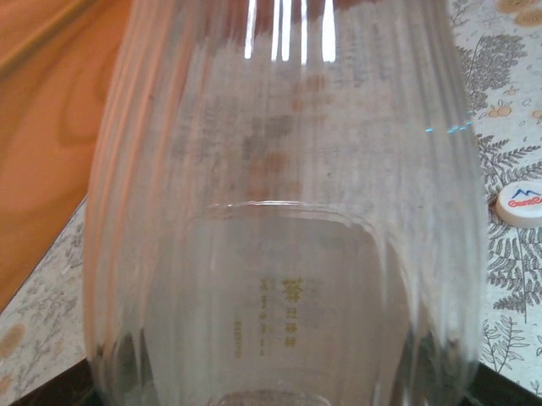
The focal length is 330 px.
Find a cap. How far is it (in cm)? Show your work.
Pixel: (520, 198)
Opposite edges: (519, 182), (519, 227)
Span in the image = 227 − 182 = 45 px
Real span ≈ 3.1 cm
Distance = focal length × real span ÷ span in the image = 330 × 3.1 ÷ 45 = 22.7 cm
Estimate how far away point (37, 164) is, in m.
0.497
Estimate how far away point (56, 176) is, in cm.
52.0
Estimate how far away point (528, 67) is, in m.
0.297
